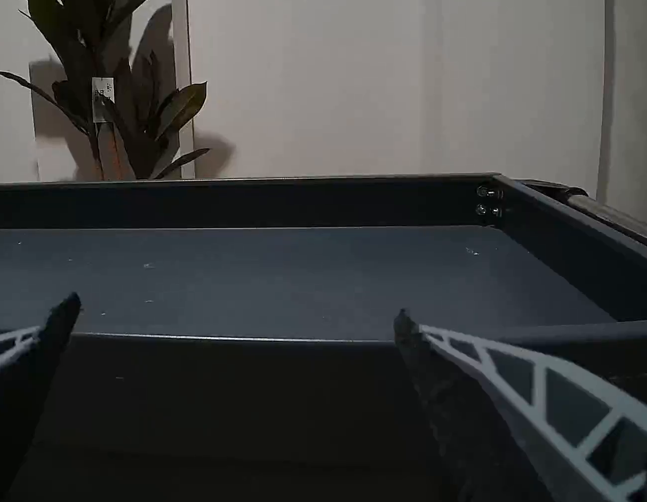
The distance between the lens and point (141, 459) is 21.7 centimeters.
Taking point (299, 287) as the reference, point (217, 156) is farther away by 125.8 centimeters.
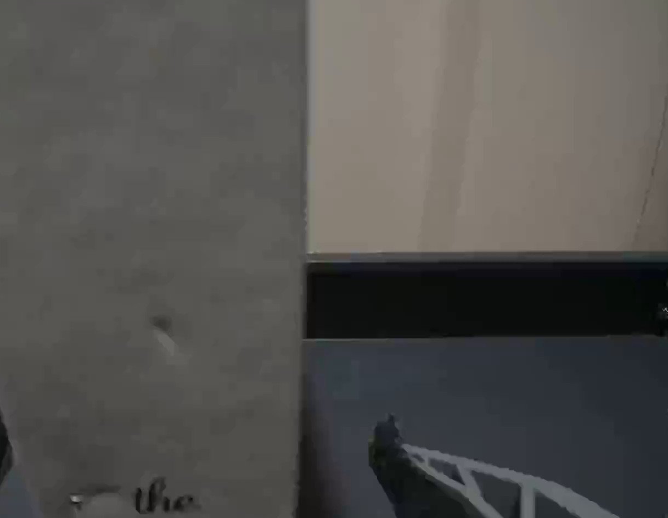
The distance between the lens and point (276, 484) is 7.5 centimeters.
Taking point (288, 279) as the reference, point (342, 280) is farther away by 24.5 centimeters.
